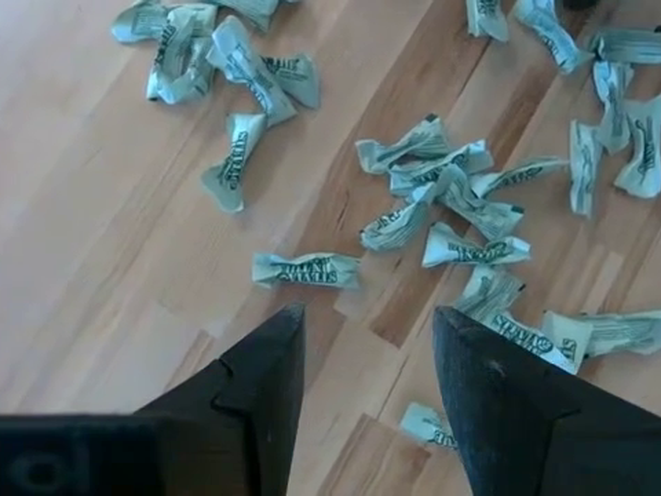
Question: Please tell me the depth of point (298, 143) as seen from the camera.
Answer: 262 mm

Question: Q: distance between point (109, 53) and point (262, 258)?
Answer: 154 mm

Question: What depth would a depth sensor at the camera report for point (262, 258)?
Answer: 246 mm

